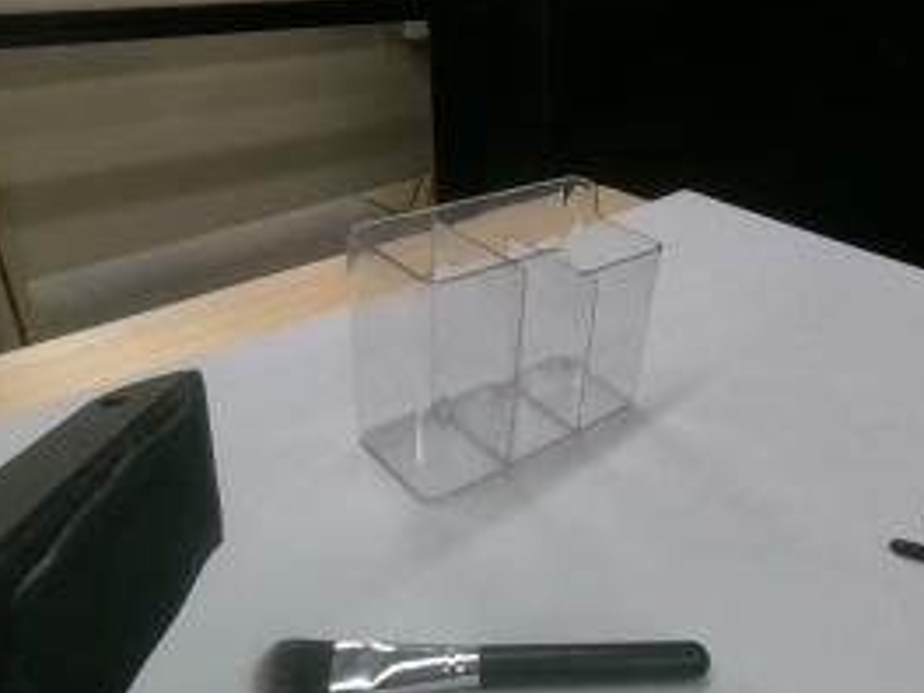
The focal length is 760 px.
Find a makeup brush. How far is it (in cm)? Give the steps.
Location: (313, 670)
Edge pixels: (257, 673), (705, 673)
Size in the image = 705 - 257 = 448 px
Physical size ~ 14.1 cm
Depth = focal length * physical size / size in the image = 760 * 14.1 / 448 = 23.9 cm
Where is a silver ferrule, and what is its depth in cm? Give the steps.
Location: (372, 666)
Edge pixels: (334, 670), (477, 670)
Size in the image = 477 - 334 = 143 px
Physical size ~ 4.5 cm
Depth = focal length * physical size / size in the image = 760 * 4.5 / 143 = 23.9 cm
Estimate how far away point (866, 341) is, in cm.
44.7
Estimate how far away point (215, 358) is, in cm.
39.0
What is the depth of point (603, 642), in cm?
24.5
